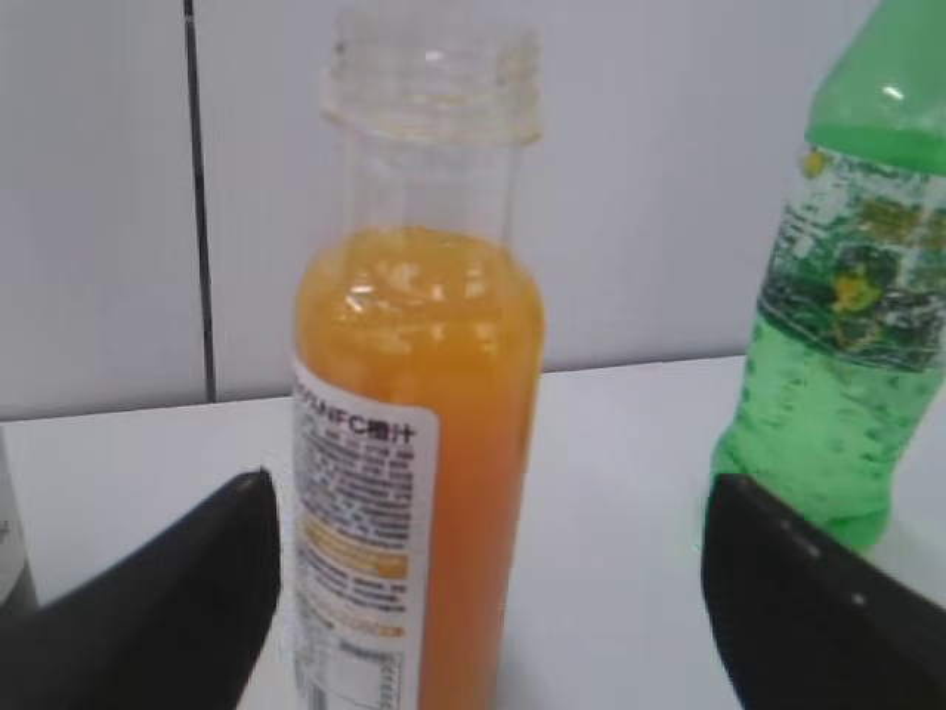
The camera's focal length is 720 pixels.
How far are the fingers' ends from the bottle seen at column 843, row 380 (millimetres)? about 162 millimetres
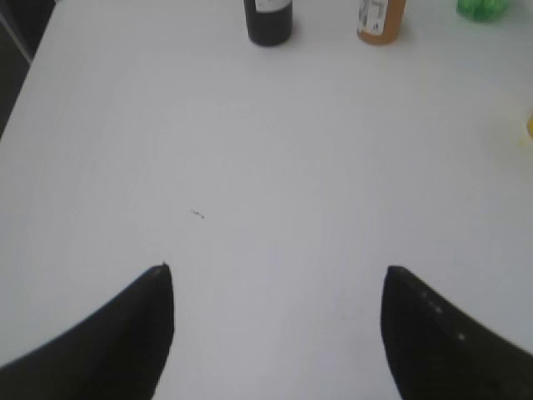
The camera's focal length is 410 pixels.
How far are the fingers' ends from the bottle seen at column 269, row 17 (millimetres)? about 441 millimetres
